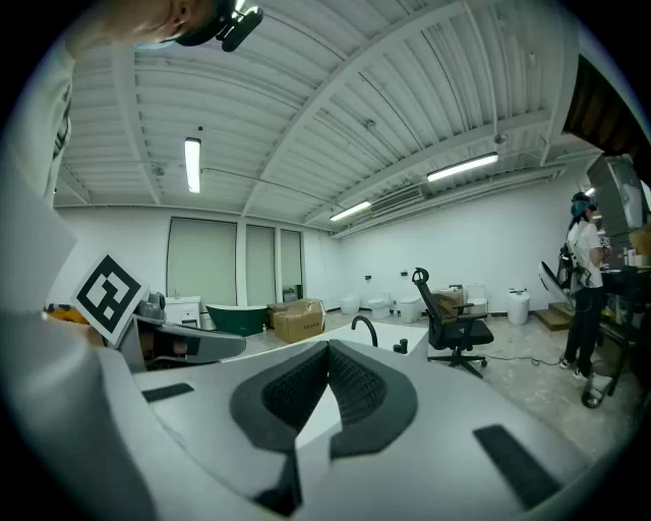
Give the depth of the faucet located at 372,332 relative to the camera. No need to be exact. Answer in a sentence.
It's about 64 centimetres away.

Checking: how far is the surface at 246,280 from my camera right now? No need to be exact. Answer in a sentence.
I'd estimate 363 centimetres.

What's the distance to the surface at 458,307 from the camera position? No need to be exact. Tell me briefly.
Somewhere near 138 centimetres.

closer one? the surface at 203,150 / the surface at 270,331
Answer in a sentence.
That's the surface at 203,150.

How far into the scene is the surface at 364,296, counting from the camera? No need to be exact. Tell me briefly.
Roughly 468 centimetres from the viewpoint.

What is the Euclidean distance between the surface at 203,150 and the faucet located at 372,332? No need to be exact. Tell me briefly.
Close to 293 centimetres.

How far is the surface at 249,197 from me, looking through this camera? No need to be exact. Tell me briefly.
Roughly 281 centimetres.

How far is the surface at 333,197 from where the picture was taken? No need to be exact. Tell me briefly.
Depth: 347 centimetres.

